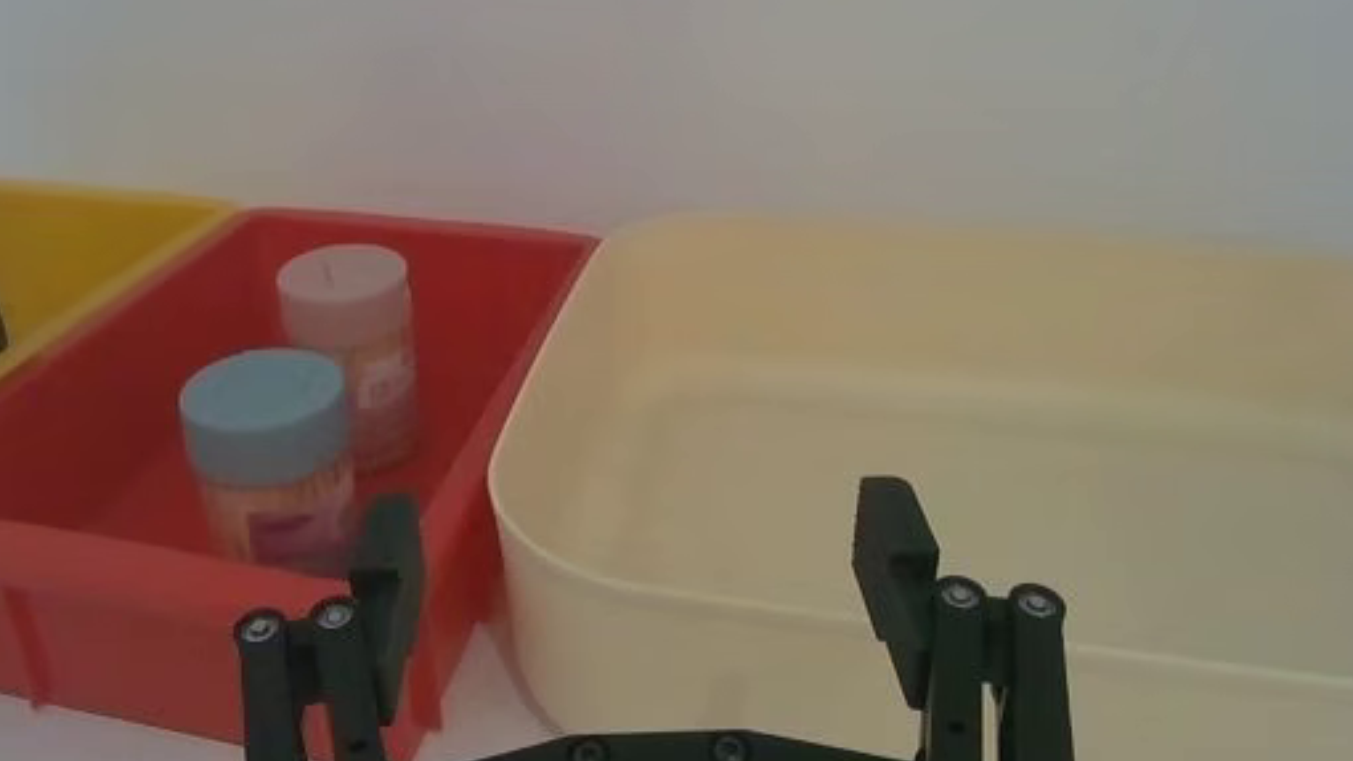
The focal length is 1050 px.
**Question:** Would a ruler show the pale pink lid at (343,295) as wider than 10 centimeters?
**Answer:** No.

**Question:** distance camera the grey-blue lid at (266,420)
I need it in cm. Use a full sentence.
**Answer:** From the look of it, the grey-blue lid at (266,420) is 31.3 centimeters from the camera.

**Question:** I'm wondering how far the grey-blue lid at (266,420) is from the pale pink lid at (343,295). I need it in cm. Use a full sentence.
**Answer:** Measured point to point, the pale pink lid at (343,295) and the grey-blue lid at (266,420) are 7.8 centimeters apart.

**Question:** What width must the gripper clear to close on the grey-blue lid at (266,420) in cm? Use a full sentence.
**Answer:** The breadth of the grey-blue lid at (266,420) is about 4.8 centimeters.

